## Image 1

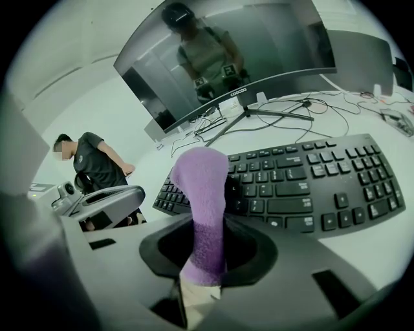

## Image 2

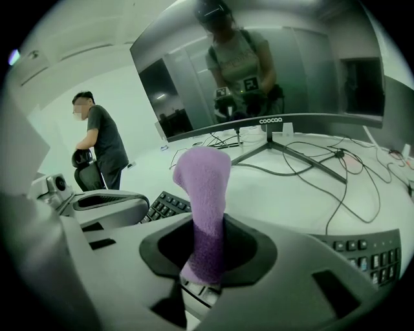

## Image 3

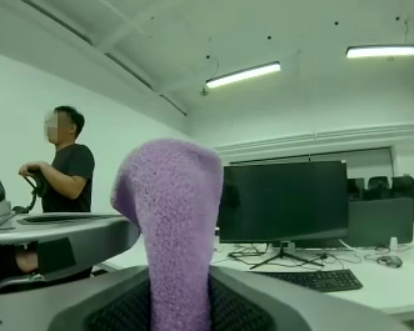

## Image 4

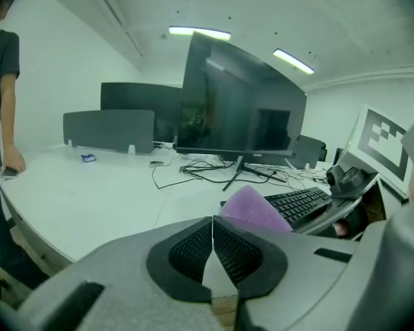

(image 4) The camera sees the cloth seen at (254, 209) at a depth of 110 millimeters.
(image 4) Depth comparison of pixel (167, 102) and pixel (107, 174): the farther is pixel (167, 102).
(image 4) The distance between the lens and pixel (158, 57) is 2467 millimeters.
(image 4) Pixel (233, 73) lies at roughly 290 millimeters from the camera.
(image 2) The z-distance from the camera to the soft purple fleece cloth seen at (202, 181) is 98 millimeters.
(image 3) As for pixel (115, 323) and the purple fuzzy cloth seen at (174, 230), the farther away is the purple fuzzy cloth seen at (174, 230).
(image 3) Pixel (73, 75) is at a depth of 2124 millimeters.
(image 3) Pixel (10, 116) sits 1370 millimeters from the camera.
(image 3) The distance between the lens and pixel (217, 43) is 2907 millimeters.
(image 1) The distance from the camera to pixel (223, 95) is 237 millimeters.
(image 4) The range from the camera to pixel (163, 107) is 742 millimeters.
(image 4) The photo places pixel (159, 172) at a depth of 430 millimeters.
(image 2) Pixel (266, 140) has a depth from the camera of 258 millimeters.
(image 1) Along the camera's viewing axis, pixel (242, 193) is 119 millimeters out.
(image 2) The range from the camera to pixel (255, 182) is 194 millimeters.
